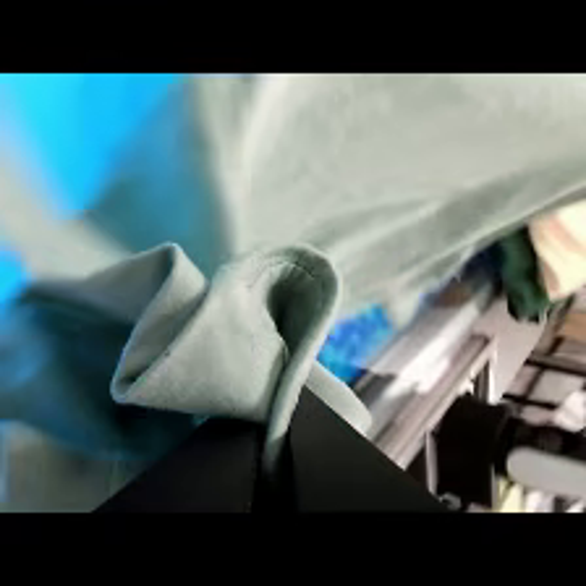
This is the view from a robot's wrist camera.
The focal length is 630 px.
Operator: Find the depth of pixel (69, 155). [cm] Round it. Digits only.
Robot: 33
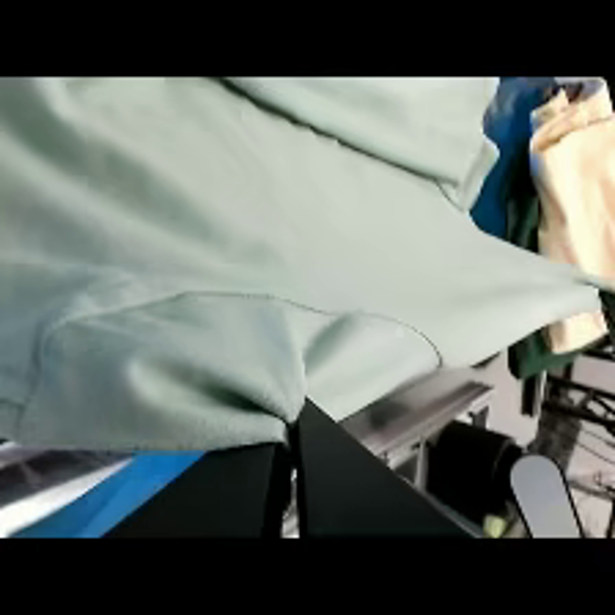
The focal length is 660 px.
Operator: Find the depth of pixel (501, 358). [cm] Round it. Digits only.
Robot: 98
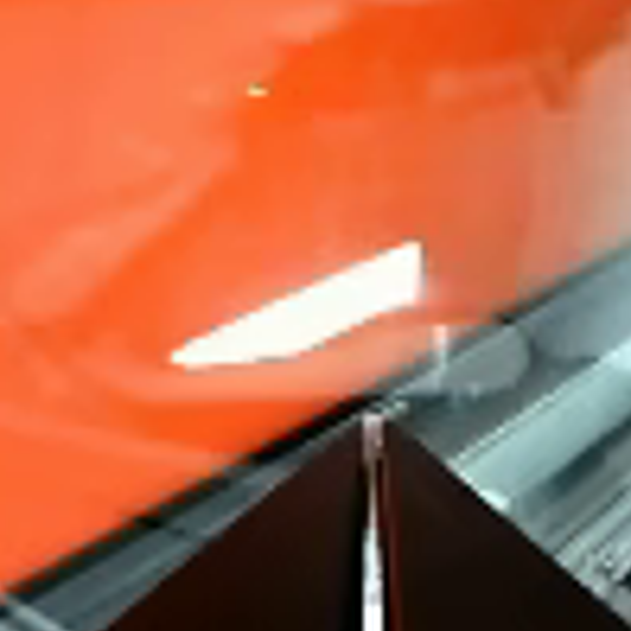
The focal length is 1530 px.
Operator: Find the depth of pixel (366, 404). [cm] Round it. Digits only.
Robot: 50
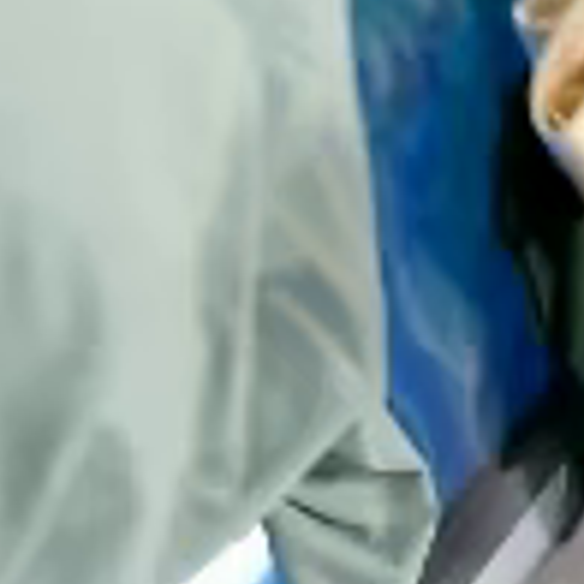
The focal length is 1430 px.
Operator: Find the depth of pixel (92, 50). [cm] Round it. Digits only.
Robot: 47
